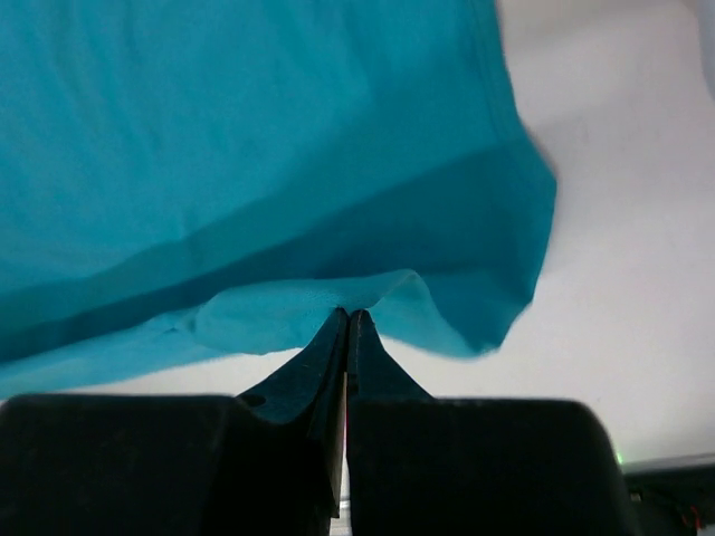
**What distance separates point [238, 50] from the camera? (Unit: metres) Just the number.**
0.236

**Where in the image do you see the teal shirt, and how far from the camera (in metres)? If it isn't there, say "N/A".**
[246, 145], 0.268 m

